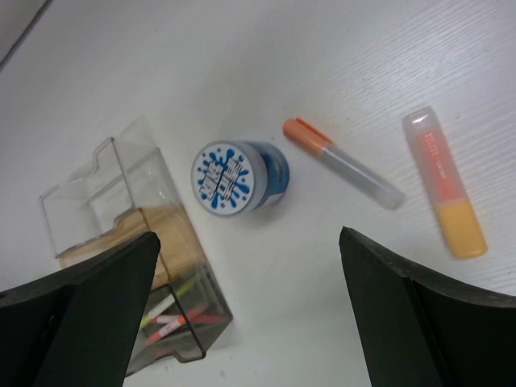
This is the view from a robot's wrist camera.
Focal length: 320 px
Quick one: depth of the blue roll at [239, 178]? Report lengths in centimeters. Along the camera's viewing axis, the blue roll at [239, 178] is 25.3 centimeters out.
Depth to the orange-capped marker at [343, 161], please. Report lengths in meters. The orange-capped marker at [343, 161] has a depth from the camera of 0.277 meters.
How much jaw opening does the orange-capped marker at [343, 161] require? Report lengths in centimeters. For the orange-capped marker at [343, 161], the width is 2.0 centimeters.
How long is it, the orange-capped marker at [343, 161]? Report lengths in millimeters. The longest side of the orange-capped marker at [343, 161] is approximately 121 millimeters.
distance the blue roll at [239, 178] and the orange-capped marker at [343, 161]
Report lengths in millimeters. The direct distance between the blue roll at [239, 178] and the orange-capped marker at [343, 161] works out to 93 millimeters.
